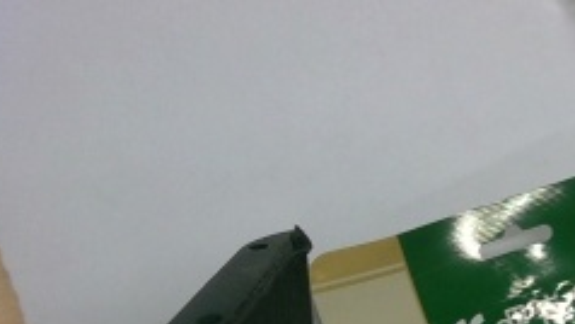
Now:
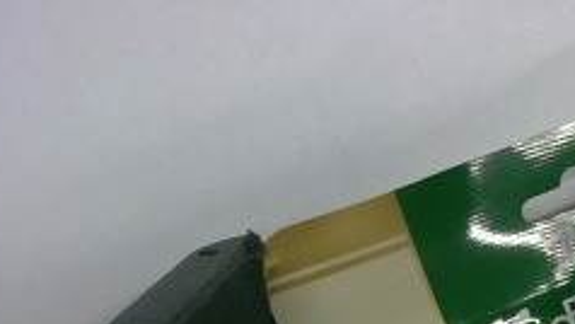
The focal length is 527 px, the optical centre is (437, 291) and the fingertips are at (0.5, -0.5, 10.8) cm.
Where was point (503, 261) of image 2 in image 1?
[468, 282]
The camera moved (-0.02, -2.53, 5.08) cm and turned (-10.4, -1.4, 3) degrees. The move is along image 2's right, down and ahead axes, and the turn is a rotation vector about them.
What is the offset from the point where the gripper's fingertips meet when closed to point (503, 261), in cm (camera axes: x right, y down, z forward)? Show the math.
Match in image 1: (468, 282)
Lens distortion: small
Without the rotation = (468, 282) rotated by (10.4, 1.4, -3) degrees = (479, 183)
Disparity in y = 183 − 261 = -78 px
Pixels from centre = 183 − 291 = -108 px
Depth = (focal length × move down − pixels from centre × move ahead) / disparity = (527 × (-2.53) − (-108) × 5.08) / (-78) = (-1333.31 − (-548.64)) / (-78) = -784.67 / (-78) = 10.1 cm
Right of the camera = (x − centre x) × depth / focal length = (503 − 437) × 10.1 / 527 = 1.3 cm
Down from the camera = (y − centre y) × depth / focal length = (261 − 291) × 10.1 / 527 = -0.6 cm
Offset = (right, down, depth) − fingertips = (1.3, -0.6, 10.1) − (0.5, -0.5, 10.8) = (0.8, -0.1, -0.7) cm
Would the fingertips close on that exact spot? yes
